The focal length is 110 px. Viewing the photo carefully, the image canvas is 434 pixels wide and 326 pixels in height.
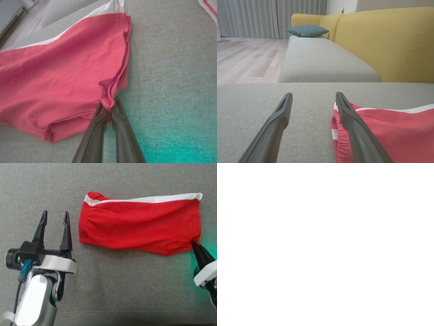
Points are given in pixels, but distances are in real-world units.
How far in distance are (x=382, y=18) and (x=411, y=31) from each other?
25.1 cm

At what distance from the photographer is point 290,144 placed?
0.578 feet

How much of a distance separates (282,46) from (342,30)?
5.380 ft

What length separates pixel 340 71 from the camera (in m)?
0.594

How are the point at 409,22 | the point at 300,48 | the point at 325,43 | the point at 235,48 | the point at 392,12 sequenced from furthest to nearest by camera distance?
the point at 235,48
the point at 325,43
the point at 300,48
the point at 392,12
the point at 409,22

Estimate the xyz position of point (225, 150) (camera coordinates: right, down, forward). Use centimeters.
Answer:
(-16.0, 11.1, 15.0)

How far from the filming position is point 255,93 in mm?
295

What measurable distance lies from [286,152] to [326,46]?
3.162ft

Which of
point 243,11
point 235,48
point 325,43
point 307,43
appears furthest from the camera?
point 243,11

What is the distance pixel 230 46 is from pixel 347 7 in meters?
2.362

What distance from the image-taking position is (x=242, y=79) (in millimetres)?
1022

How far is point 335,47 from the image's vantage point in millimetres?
1016

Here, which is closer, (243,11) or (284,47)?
(284,47)

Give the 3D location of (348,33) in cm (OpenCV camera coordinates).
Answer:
(22.7, -48.2, 115.4)

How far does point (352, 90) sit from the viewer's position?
0.367 m

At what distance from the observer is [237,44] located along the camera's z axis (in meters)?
2.270

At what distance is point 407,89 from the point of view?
0.417 meters

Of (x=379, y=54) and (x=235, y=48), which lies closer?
(x=379, y=54)

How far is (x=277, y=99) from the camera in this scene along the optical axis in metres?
0.280

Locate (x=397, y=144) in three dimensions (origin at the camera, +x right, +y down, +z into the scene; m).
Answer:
(0.109, 0.094, 0.170)

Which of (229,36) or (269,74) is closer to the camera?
(269,74)

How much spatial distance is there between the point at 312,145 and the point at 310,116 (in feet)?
0.222

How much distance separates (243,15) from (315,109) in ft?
12.756
